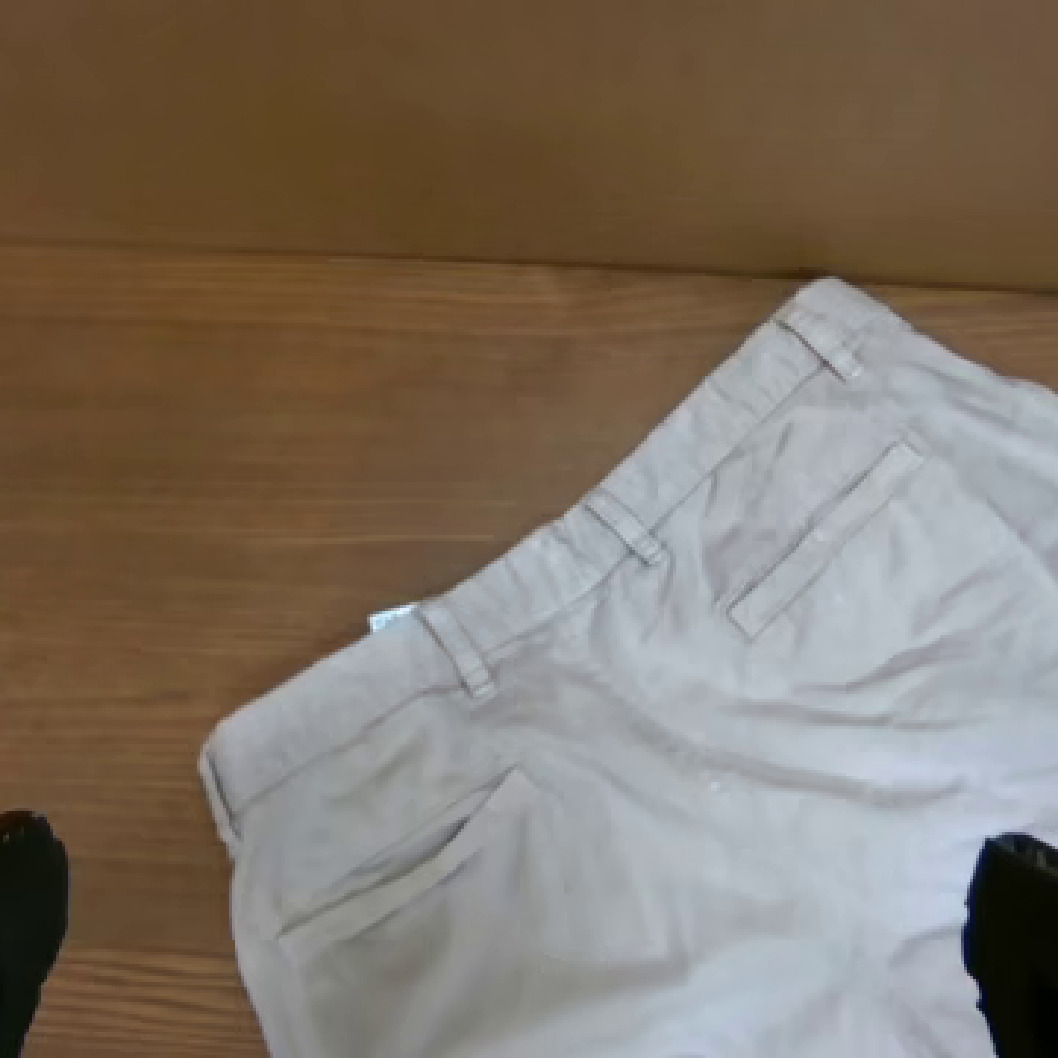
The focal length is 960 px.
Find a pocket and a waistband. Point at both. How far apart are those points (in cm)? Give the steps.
Pocket: pixel (847, 512), depth ≈ 50.2 cm
Waistband: pixel (430, 656), depth ≈ 48.3 cm
Offset across the image ≈ 22.9 cm
Depth offset = 50.2 - 48.3 = 1.9 cm
Distance = √(offset across the image² + depth offset²) = √(22.9² + 1.9²) = 23.0 cm
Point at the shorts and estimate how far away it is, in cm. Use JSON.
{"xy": [891, 630], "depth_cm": 48.4}
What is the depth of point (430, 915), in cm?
44.7
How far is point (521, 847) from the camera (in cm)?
45.5
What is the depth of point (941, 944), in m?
0.439
